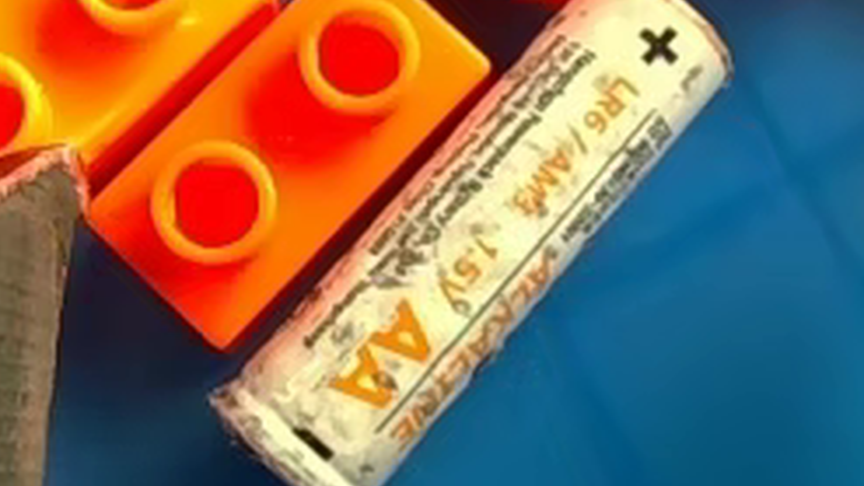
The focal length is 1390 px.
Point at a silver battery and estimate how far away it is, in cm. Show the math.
Pixel: (337, 396)
Endpoints: (272, 468), (688, 5)
Span in pixels = √((688 − 272)² + (468 − 5)²) = 622 px
Physical span ≈ 4.9 cm
Distance = focal length × physical span / span in pixels = 1390 × 4.9 / 622 = 11.0 cm
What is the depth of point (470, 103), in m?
0.122
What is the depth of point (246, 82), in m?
0.112
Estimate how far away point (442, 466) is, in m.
0.119
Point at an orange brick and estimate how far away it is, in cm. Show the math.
Pixel: (299, 134)
Endpoints: (150, 283), (424, 8)
Span in pixels = √((424 − 150)² + (283 − 8)²) = 388 px
Physical span ≈ 3.1 cm
Distance = focal length × physical span / span in pixels = 1390 × 3.1 / 388 = 11.1 cm
